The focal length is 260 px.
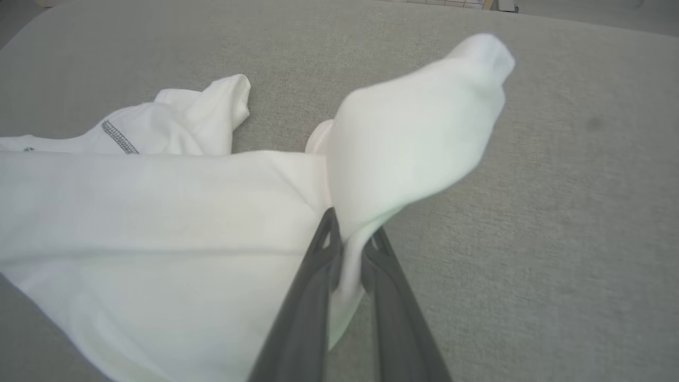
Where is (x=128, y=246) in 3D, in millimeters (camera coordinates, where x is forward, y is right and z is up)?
(152, -124, -34)

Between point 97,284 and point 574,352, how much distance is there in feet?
0.889

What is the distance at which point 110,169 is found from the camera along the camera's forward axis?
0.528 ft

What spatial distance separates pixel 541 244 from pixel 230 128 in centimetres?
22.3

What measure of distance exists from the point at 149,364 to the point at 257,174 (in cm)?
11.7

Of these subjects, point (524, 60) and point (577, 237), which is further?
point (524, 60)

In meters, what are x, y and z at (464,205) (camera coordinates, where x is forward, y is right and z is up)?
(0.173, 0.083, -0.011)

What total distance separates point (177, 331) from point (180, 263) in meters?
0.036

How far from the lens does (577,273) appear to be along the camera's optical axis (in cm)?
15.1

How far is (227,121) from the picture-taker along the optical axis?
0.194 metres

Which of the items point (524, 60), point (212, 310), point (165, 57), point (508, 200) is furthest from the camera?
point (165, 57)

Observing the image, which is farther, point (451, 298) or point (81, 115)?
point (81, 115)

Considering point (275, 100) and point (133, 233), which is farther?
point (275, 100)

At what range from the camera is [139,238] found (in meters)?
0.153

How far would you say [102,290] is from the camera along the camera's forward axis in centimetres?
14.5

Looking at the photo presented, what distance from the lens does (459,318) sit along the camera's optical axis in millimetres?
149

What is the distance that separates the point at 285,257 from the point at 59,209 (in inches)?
5.66

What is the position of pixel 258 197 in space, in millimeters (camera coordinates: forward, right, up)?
(155, -47, -5)

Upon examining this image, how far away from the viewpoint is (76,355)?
0.546 feet

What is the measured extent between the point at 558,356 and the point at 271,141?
226mm

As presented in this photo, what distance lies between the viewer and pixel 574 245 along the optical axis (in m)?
0.157

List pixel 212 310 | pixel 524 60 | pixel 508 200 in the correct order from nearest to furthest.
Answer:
pixel 212 310
pixel 508 200
pixel 524 60

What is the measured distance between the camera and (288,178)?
0.511 feet
